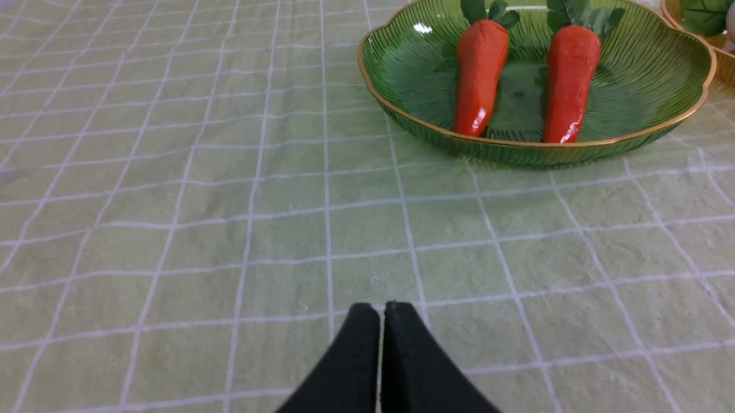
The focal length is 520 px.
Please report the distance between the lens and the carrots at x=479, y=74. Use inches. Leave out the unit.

14.9

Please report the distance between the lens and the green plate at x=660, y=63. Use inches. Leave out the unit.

15.6

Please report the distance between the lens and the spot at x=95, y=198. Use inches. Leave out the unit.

13.3

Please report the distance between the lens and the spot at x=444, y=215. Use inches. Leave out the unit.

12.3

